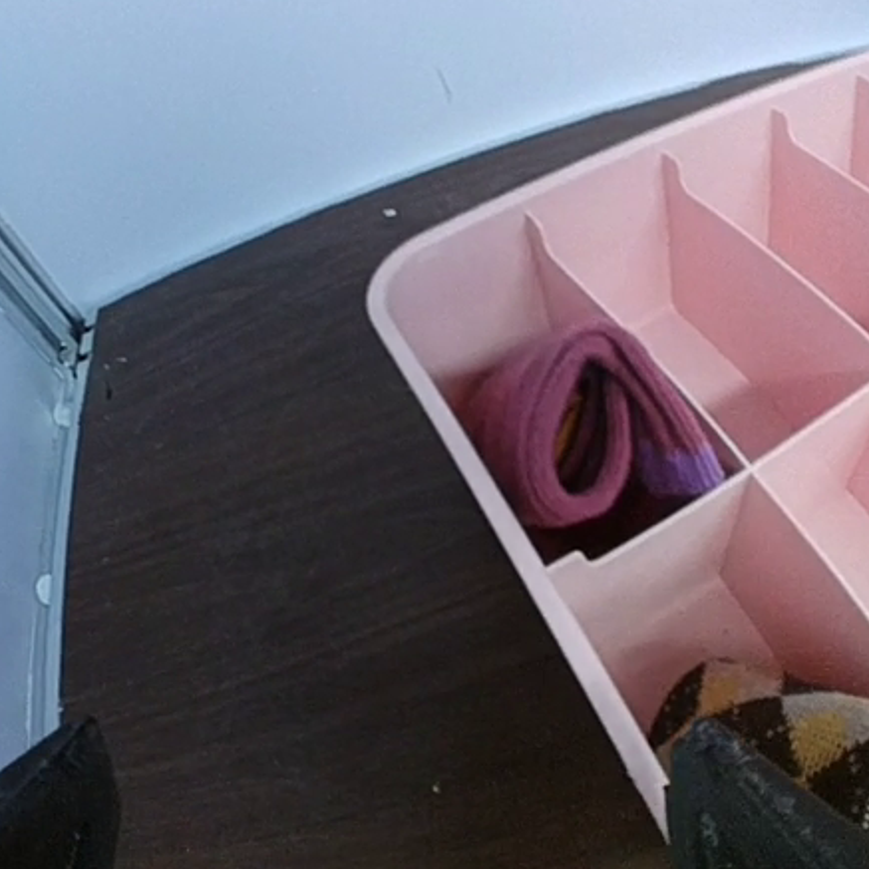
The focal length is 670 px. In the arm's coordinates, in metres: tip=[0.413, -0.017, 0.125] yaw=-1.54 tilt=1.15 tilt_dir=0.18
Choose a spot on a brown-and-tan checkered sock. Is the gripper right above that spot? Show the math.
Brown-and-tan checkered sock: at (820, 732)
Going straight down, the gripper lands at: (502, 826)
Gap right in the picture ≈ 0.077 m
Gap up in the picture ≈ 0.001 m
Picture right, in the arm's axes = (cos(yaw), sin(yaw)) = (cos(-1.54), sin(-1.54)) = (0.031, -1.000)
Picture up, in the arm's axes = (-sin(yaw), cos(yaw)) = (1.000, 0.031)
Move = gap right × picture right + gap up × picture up = 0.077 × (0.031, -1.000) + 0.001 × (1.000, 0.031) = (0.003, -0.077) m
Goal = tip + move = (0.413, -0.017) + (0.003, -0.077) = (0.416, -0.094) m
Length of the move = √(0.003² + (-0.077)²) = 0.077 m
Lined up (within 0.02 m)? 0.077 ≥ 0.02, so no
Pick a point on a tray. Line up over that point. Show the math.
Tray: at (476, 301)
Going straight down, the gripper lands at: (502, 826)
Gap right in the picture ≈ 0.014 m, after correcting for the viewing angle (in raw pixels, the point is left of the landing spot)
Gap up in the picture ≈ 0.158 m
Picture right, in the arm's axes = (cos(yaw), sin(yaw)) = (cos(-1.54), sin(-1.54)) = (0.031, -1.000)
Picture up, in the arm's axes = (-sin(yaw), cos(yaw)) = (1.000, 0.031)
Move = gap right × picture right + gap up × picture up = 0.014 × (0.031, -1.000) + 0.158 × (1.000, 0.031) = (0.158, -0.009) m
Goal = tip + move = (0.413, -0.017) + (0.158, -0.009) = (0.571, -0.026) m
Length of the move = √(0.158² + (-0.009)²) = 0.158 m
Lined up already (within 0.02 m)? 0.158 ≥ 0.02, so no
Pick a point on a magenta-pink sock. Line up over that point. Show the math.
Magenta-pink sock: at (585, 450)
Going straight down, the gripper lands at: (502, 826)
Gap right in the picture ≈ 0.037 m
Gap up in the picture ≈ 0.072 m
Picture right, in the arm's axes = (cos(yaw), sin(yaw)) = (cos(-1.54), sin(-1.54)) = (0.031, -1.000)
Picture up, in the arm's axes = (-sin(yaw), cos(yaw)) = (1.000, 0.031)
Move = gap right × picture right + gap up × picture up = 0.037 × (0.031, -1.000) + 0.072 × (1.000, 0.031) = (0.073, -0.035) m
Goal = tip + move = (0.413, -0.017) + (0.073, -0.035) = (0.486, -0.052) m
Length of the move = √(0.073² + (-0.035)²) = 0.081 m
Lined up already (within 0.02 m)? 0.081 ≥ 0.02, so no
